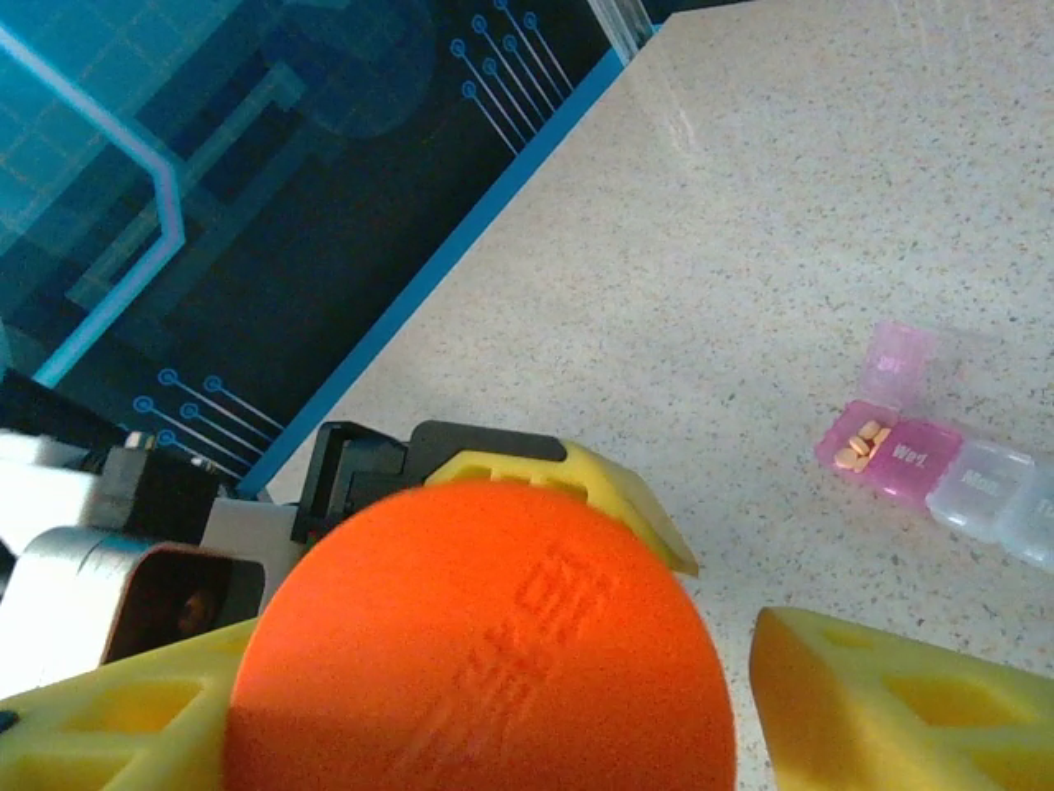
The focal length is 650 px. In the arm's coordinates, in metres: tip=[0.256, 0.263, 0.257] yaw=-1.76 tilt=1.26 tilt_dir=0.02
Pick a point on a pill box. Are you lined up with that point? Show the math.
Pill box: at (947, 462)
Spot straight below the gripper: (539, 641)
Gap right in the image ~ 0.082 m
Gap up in the image ~ 0.137 m
Image right, in the arm's axes = (cos(yaw), sin(yaw)) = (cos(-1.76), sin(-1.76)) = (-0.188, -0.982)
Image up, in the arm's axes = (-sin(yaw), cos(yaw)) = (0.982, -0.188)
Move = gap right * image right + gap up * image up = 0.082 * (-0.188, -0.982) + 0.137 * (0.982, -0.188) = (0.119, -0.106) m
New position = tip + move = (0.256, 0.263) + (0.119, -0.106) = (0.375, 0.157) m
Length of the move = sqrt(0.119**2 + (-0.106)**2) = 0.159 m
Lined up (within 0.02 m)? 0.159 >= 0.02, so no
